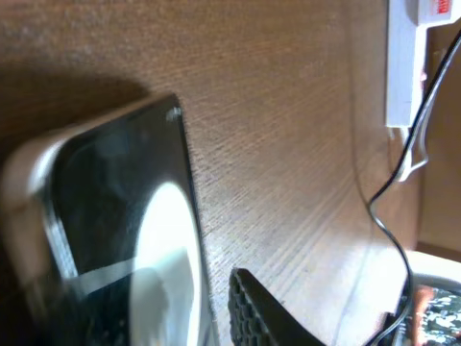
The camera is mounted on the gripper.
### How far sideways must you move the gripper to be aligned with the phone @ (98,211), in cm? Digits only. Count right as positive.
-1.9

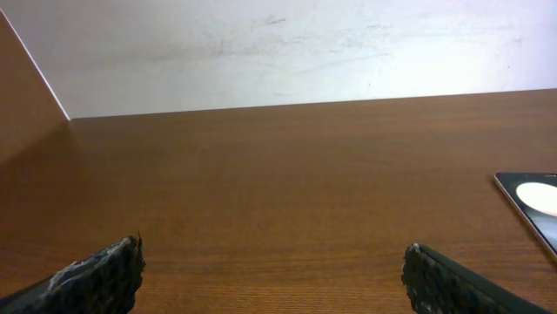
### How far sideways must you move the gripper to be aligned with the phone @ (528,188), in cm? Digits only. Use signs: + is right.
30.0

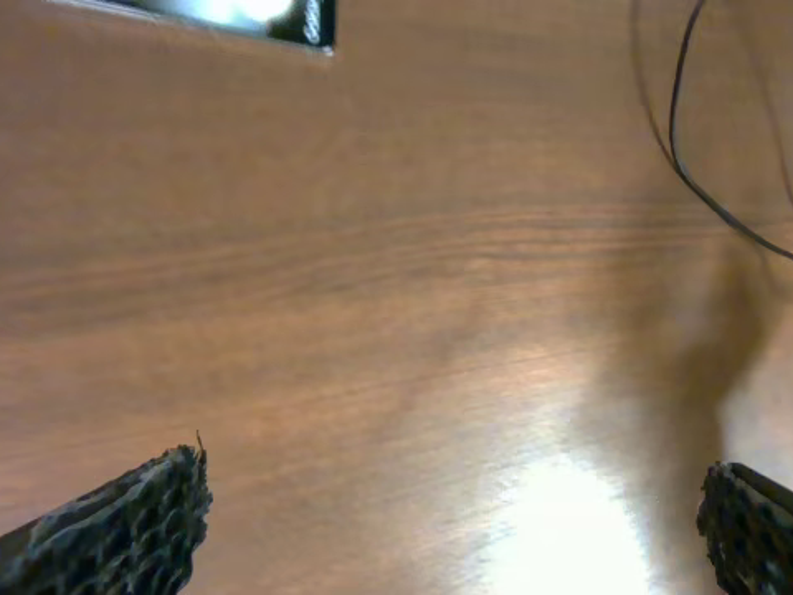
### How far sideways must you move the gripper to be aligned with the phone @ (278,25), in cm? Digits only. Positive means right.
-11.4

